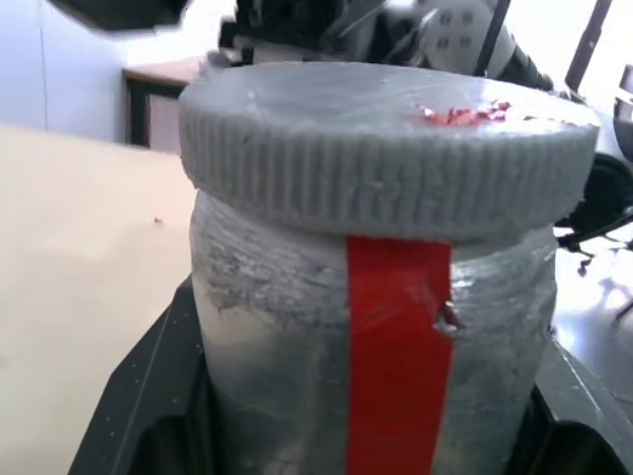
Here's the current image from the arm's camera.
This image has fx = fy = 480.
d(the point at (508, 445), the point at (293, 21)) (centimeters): 16.2
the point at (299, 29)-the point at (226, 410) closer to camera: point at (226, 410)
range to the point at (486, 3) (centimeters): 25.2
